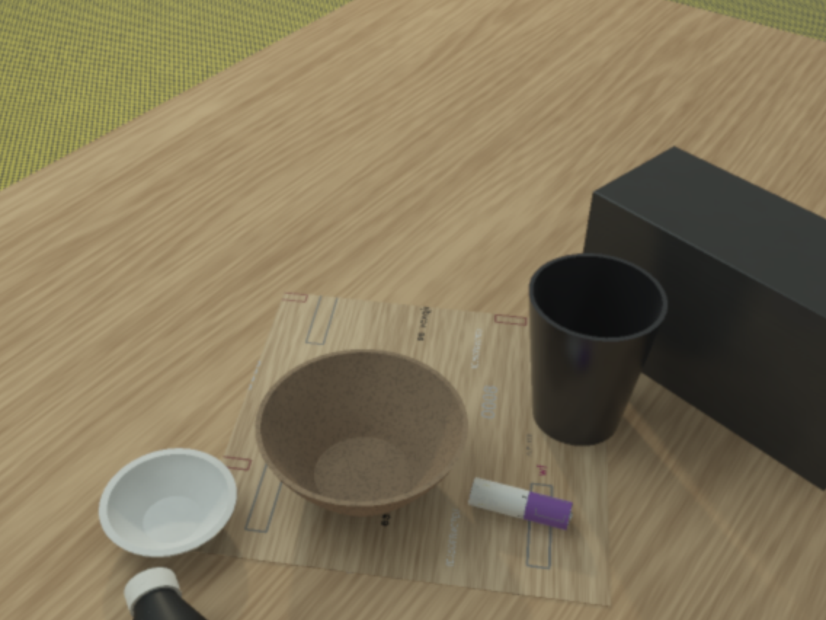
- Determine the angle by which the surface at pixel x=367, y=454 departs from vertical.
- 90 degrees
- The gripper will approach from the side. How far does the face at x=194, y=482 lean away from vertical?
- 49 degrees
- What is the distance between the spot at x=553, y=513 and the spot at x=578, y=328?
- 14.5 cm
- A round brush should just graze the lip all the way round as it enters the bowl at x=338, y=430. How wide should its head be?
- 13.0 cm
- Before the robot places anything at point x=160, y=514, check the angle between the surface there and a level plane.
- 0 degrees
